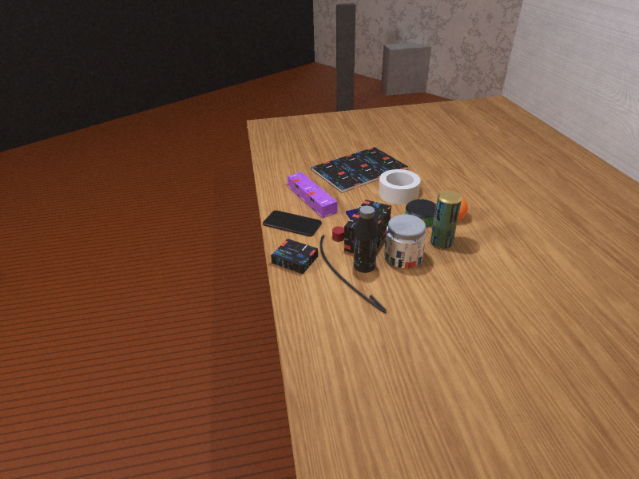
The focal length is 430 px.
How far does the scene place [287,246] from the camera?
1007mm

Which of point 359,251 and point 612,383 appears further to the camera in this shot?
point 359,251

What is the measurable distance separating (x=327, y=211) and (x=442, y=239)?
11.94 inches

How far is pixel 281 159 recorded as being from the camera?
4.648 feet

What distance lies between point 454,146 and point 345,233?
67.7 cm

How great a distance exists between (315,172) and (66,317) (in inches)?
47.48

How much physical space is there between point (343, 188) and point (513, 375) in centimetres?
67.6

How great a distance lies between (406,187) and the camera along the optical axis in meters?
1.161

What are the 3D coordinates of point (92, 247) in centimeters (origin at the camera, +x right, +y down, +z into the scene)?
(-110.8, 3.7, 211.5)

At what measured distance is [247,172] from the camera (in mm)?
2675

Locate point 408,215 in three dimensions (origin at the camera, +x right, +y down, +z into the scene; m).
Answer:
(0.199, -0.053, 0.971)

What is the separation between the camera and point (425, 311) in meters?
0.868

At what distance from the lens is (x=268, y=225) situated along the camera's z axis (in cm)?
111.0

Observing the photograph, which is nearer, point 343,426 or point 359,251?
point 343,426

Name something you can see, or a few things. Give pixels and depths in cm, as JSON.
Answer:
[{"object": "box", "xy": [312, 195], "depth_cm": 116.2}, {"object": "phone", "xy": [292, 223], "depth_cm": 111.1}, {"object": "bottle", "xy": [365, 240], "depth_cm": 91.0}]

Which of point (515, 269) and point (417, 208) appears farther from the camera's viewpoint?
point (417, 208)

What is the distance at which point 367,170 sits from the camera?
1320mm

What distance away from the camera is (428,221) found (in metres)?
1.082
